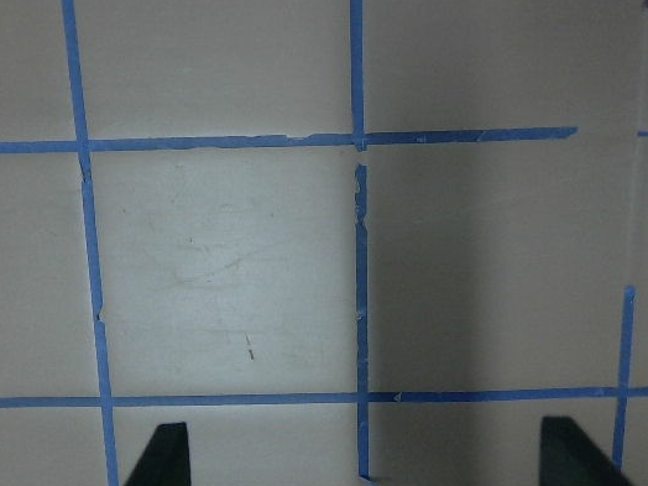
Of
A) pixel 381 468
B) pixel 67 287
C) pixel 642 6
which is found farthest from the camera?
pixel 381 468

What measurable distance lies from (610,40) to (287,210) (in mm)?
306

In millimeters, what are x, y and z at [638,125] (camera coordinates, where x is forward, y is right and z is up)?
(486, 268, 100)

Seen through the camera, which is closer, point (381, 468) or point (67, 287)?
point (67, 287)

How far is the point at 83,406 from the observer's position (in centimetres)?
54.5

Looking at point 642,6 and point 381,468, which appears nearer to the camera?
point 642,6

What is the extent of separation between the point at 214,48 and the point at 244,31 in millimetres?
29

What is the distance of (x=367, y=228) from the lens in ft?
1.661

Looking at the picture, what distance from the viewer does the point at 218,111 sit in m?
0.484

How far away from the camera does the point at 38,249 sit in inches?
20.14

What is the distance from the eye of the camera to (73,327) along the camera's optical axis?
0.528 metres

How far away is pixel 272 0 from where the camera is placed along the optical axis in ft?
1.524

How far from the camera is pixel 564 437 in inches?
5.31

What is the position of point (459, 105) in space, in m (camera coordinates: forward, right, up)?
(0.483, 0.115, 0.117)

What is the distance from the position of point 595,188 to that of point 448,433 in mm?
262

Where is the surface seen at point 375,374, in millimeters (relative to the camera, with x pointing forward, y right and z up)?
(537, 48, -122)

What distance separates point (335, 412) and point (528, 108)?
325 millimetres

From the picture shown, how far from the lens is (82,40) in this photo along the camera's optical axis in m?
0.472

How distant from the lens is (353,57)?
1.556ft

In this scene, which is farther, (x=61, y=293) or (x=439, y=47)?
(x=61, y=293)

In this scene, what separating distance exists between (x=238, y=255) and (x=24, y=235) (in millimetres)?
192

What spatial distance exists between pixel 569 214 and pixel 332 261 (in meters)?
0.212

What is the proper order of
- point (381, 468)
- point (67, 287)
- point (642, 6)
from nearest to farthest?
1. point (642, 6)
2. point (67, 287)
3. point (381, 468)
